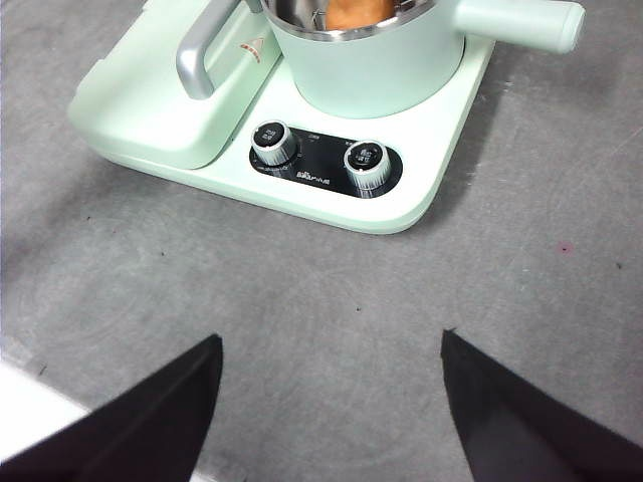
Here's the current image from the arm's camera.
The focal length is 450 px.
1. what depth is the spot at pixel <546, 343> at
about 0.316 metres
2. Pick the farther one: the spot at pixel <105, 266> or the spot at pixel <538, 370>.
the spot at pixel <105, 266>
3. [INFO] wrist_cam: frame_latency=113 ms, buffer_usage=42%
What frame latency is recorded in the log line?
113 ms
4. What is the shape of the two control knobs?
Short, round cylinders
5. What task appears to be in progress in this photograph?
Handling food in a cooking pot
6. Depth reading at the spot @ <381, 59>?
about 0.323 metres
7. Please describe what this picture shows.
A mint-green cooking appliance with two silver knobs and a pot holding an orange-brown item sits on a dark grey surface, with two dark, blurred gripper fingers in the foreground.
